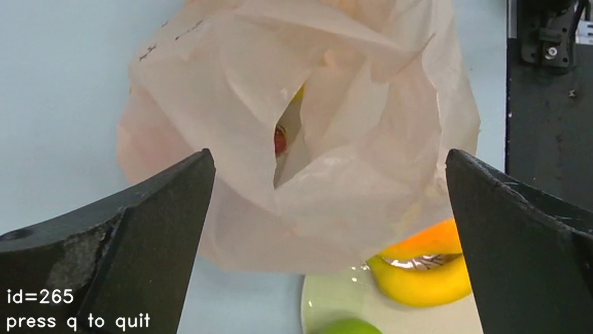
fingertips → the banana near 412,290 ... 11.3 inches.
